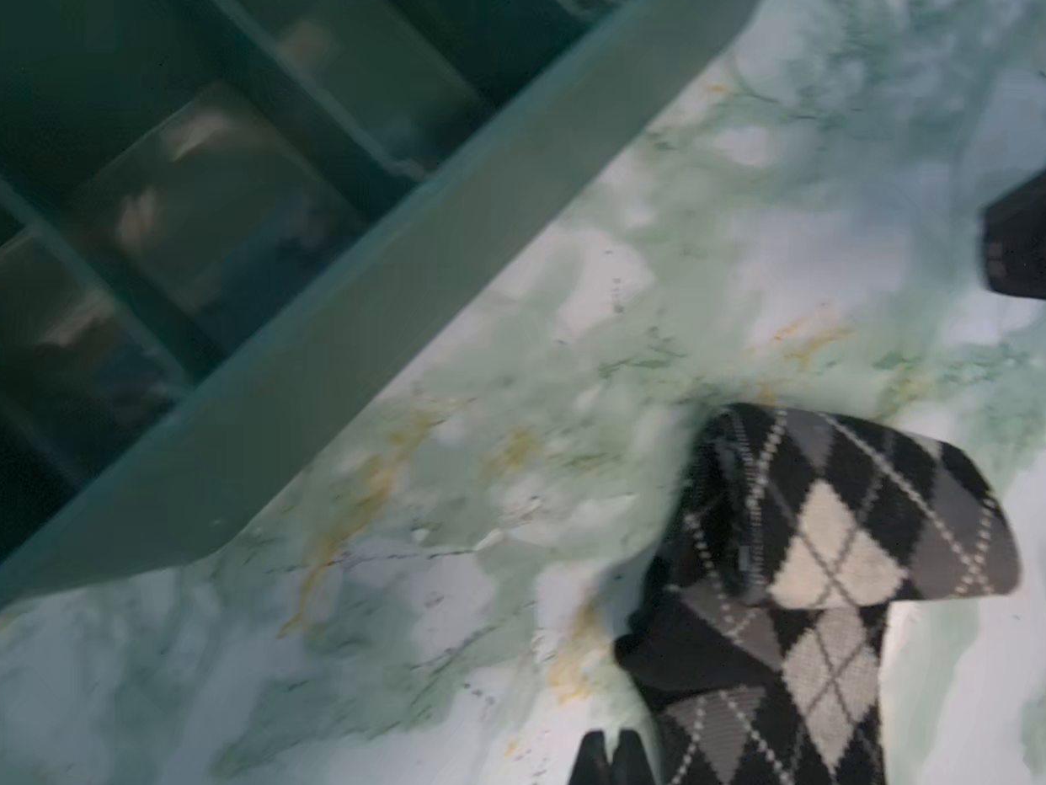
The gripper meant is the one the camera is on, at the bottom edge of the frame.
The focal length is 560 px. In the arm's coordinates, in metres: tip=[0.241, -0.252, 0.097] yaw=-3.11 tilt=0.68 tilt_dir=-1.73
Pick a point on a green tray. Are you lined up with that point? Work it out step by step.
Green tray: at (136, 203)
Where the gripper would land, going straight down: (555, 664)
Gap right in the picture ≈ -0.136 m
Gap up in the picture ≈ 0.135 m
Picture right, in the arm's axes = (cos(yaw), sin(yaw)) = (cos(-3.11), sin(-3.11)) = (-1.000, -0.032)
Picture up, in the arm's axes = (-sin(yaw), cos(yaw)) = (0.032, -1.000)
Move = gap right × picture right + gap up × picture up = -0.136 × (-1.000, -0.032) + 0.135 × (0.032, -1.000) = (0.140, -0.131) m
New position = tip + move = (0.241, -0.252) + (0.140, -0.131) = (0.381, -0.383) m
Distance to move = √(0.140² + (-0.131)²) = 0.192 m
Lined up (within 0.02 m)? 0.192 ≥ 0.02, so no
